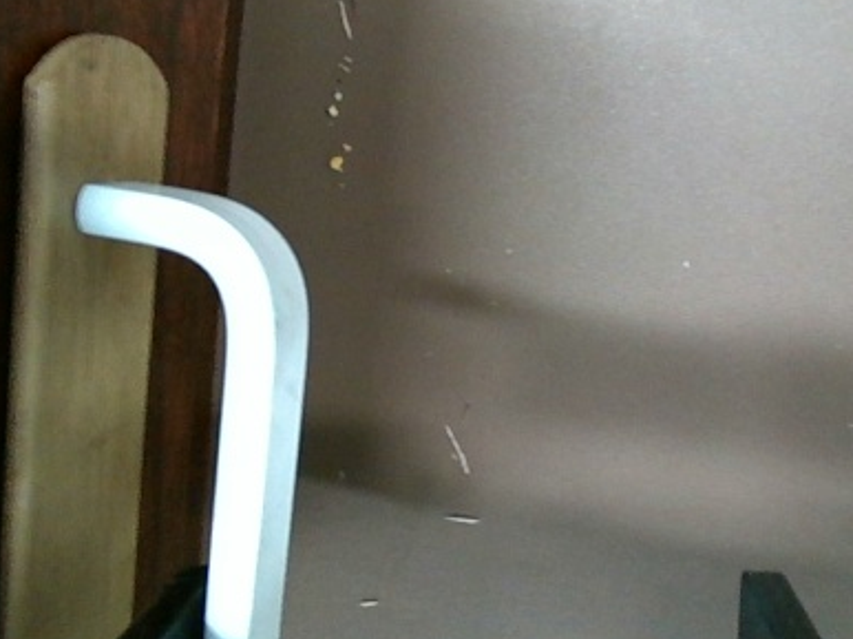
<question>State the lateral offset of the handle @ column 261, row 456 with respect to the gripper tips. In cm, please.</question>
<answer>3.1 cm left or so.</answer>
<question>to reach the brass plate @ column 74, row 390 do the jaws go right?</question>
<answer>No</answer>
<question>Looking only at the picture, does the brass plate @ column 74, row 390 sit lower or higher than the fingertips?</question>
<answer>The brass plate @ column 74, row 390 is higher in the picture.</answer>
